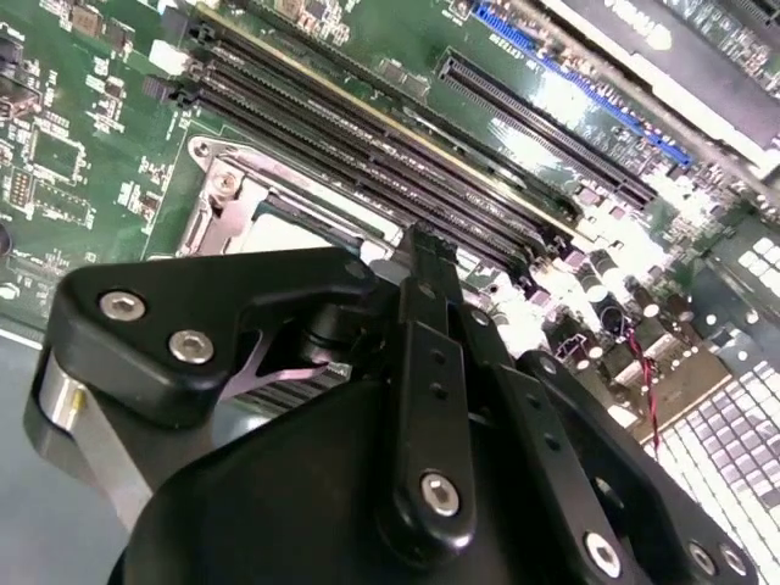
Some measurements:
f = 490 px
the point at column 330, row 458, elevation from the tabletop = 123 mm.
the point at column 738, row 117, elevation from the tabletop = 67 mm.
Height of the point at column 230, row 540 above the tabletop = 138 mm.
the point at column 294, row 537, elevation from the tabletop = 136 mm.
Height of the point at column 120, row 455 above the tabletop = 124 mm.
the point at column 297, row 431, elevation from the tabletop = 119 mm.
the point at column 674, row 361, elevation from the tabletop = 17 mm.
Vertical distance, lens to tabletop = 166 mm.
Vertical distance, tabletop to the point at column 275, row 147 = 0 mm.
